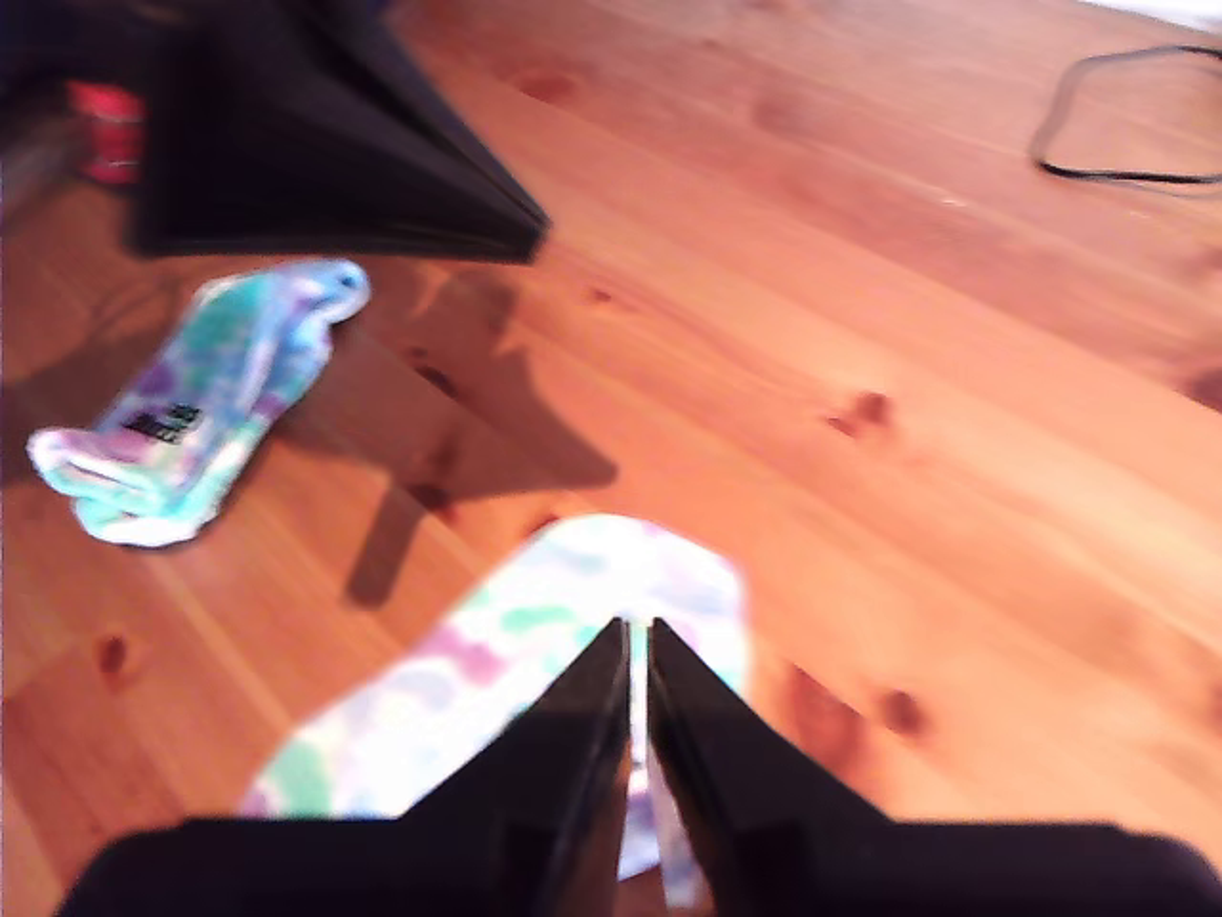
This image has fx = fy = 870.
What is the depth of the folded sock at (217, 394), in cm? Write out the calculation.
Real span ≈ 17.8 cm
Edge pixels: (76, 518), (361, 269)
Span in pixels = √((361 − 76)² + (518 − 269)²) = 378 px
Distance = focal length × real span ÷ span in pixels = 870 × 17.8 ÷ 378 = 41.0 cm
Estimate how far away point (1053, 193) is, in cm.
41.9
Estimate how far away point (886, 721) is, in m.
0.296
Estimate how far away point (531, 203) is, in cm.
20.1
